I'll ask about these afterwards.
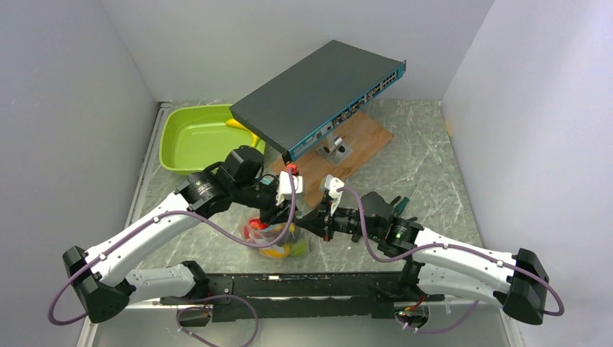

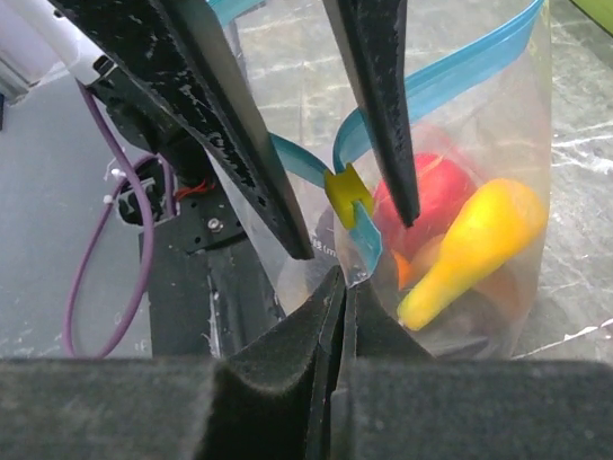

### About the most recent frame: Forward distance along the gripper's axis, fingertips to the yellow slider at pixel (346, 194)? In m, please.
0.009

